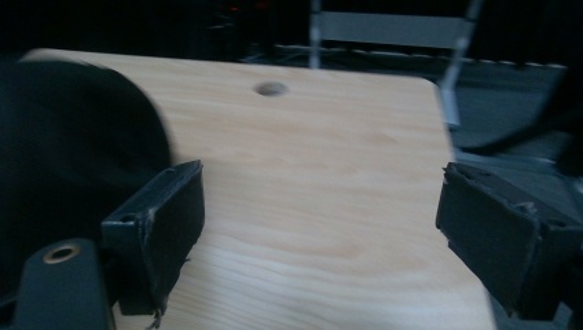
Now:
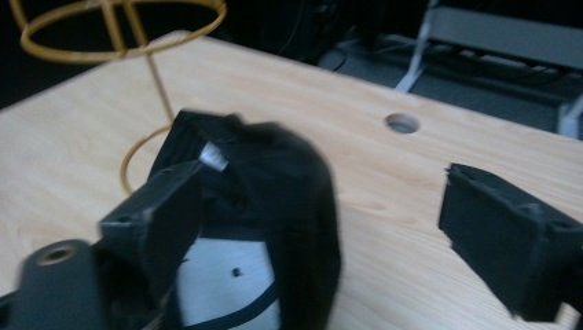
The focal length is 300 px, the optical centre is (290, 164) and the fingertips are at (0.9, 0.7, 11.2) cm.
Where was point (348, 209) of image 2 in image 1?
[217, 163]
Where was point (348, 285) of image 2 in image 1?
[217, 223]
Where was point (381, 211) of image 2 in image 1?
[250, 158]
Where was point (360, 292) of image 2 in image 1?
[229, 227]
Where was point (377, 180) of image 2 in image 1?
[246, 136]
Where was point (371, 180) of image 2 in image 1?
[240, 136]
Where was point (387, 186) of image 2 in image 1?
[255, 138]
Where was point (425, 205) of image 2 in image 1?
[292, 146]
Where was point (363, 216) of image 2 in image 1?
[232, 166]
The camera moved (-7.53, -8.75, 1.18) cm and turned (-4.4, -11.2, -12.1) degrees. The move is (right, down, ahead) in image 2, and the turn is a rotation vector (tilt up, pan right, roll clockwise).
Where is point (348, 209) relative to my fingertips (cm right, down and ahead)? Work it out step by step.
Same point in image 1: (217, 163)
Lens distortion: small
Corrected for the turn = (217, 163) rotated by (4.4, 11.2, 12.1) degrees = (281, 131)
Parallax in y = 131 − 209 = -78 px
Pixels from centre = 131 − 164 = -33 px
Depth = (focal length × move down − pixels from centre × move ahead) / parallax = (300 × (-8.75) − (-33) × 1.18) / (-78) = (-2625 − (-38.94)) / (-78) = -2586.06 / (-78) = 33.2 cm
Right of the camera = (x − centre x) × depth / focal length = (348 − 290) × 33.2 / 300 = 6.4 cm
Down from the camera = (y − centre y) × depth / focal length = (209 − 164) × 33.2 / 300 = 5.0 cm
Offset = (right, down, depth) − fingertips = (6.4, 5.0, 33.2) − (0.9, 0.7, 11.2) = (5.5, 4.3, 22.0) cm
Would the fingertips close on that exact spot? no
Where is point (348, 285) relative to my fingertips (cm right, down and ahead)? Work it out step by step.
Same point in image 1: (217, 223)
Lens distortion: small
Corrected for the turn = (217, 223) rotated by (4.4, 11.2, 12.1) degrees = (269, 188)
Parallax in y = 188 − 285 = -97 px
Pixels from centre = 188 − 164 = 24 px
Depth = (focal length × move down − pixels from centre × move ahead) / parallax = (300 × (-8.75) − 24 × 1.18) / (-97) = (-2625 − 28.32) / (-97) = -2653.32 / (-97) = 27.4 cm
Right of the camera = (x − centre x) × depth / focal length = (348 − 290) × 27.4 / 300 = 5.3 cm
Down from the camera = (y − centre y) × depth / focal length = (285 − 164) × 27.4 / 300 = 11.1 cm
Offset = (right, down, depth) − fingertips = (5.3, 11.1, 27.4) − (0.9, 0.7, 11.2) = (4.4, 10.4, 16.2) cm
Would the fingertips close on that exact spot? no
